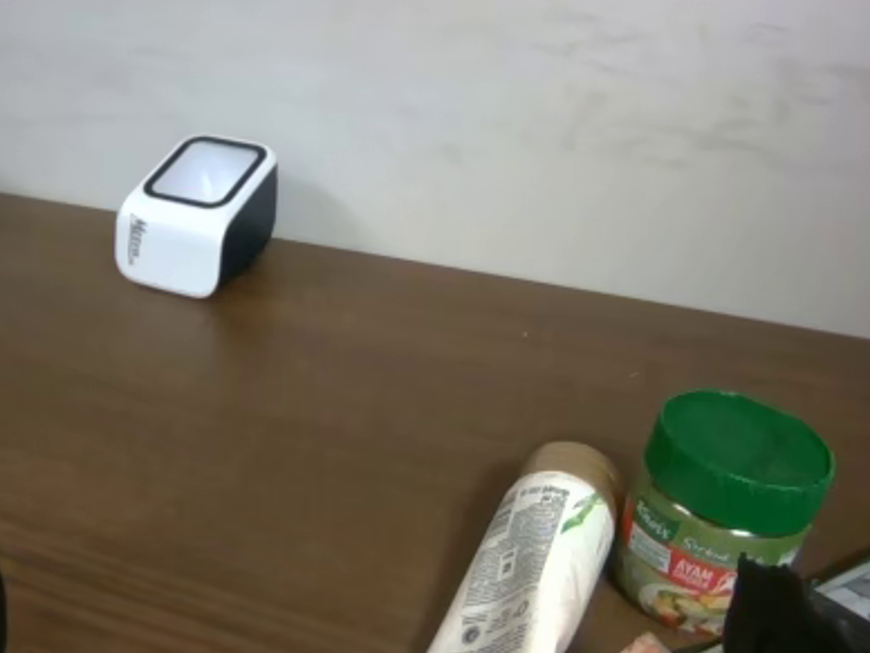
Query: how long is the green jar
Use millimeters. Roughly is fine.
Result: It's 100 millimeters long.
